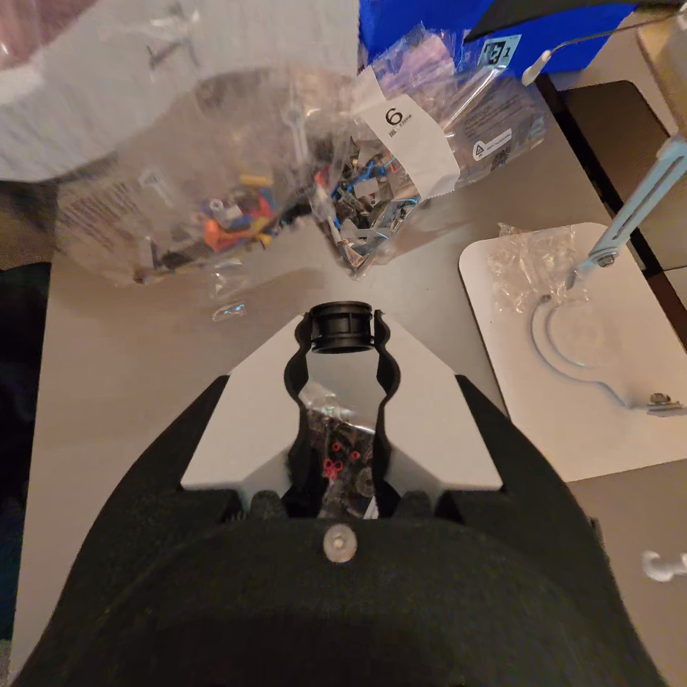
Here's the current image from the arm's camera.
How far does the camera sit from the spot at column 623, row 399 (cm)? Roughly 24.1 cm
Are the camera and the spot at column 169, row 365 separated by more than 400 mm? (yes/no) No
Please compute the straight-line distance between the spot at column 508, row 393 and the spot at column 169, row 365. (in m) Roughly 0.305 m
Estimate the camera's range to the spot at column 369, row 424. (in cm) Roughly 24.7 cm
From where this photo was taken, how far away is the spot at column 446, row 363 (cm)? Roughly 26.2 cm
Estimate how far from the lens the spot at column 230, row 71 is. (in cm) Roughly 10.9 cm
